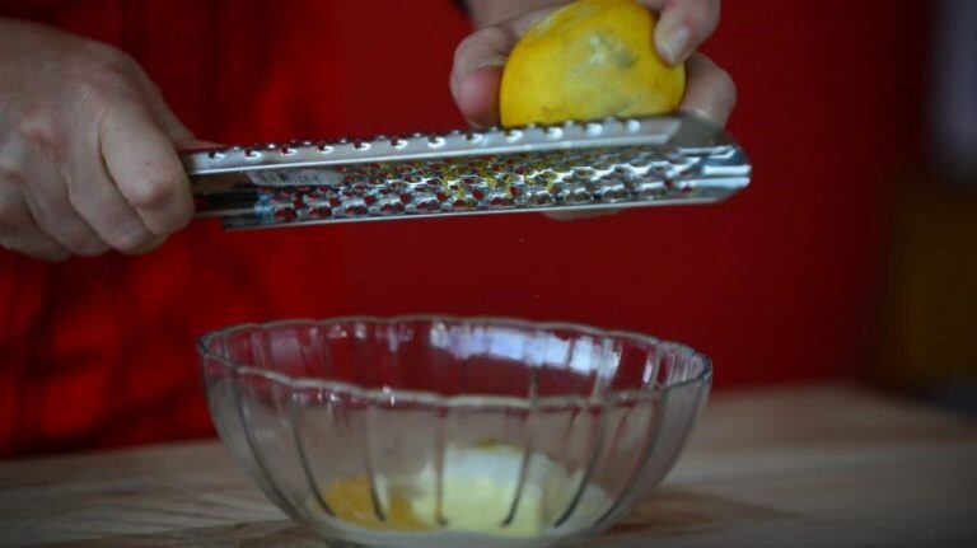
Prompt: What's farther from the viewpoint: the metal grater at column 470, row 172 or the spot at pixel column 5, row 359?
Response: the spot at pixel column 5, row 359

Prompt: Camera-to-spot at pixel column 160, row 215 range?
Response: 757 millimeters

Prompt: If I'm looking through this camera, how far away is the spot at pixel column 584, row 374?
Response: 764 millimeters

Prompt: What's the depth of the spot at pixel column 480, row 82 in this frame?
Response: 794 millimeters

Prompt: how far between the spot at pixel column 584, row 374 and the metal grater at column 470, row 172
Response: 99 millimeters

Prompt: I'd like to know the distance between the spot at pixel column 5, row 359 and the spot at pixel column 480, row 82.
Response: 310 millimeters

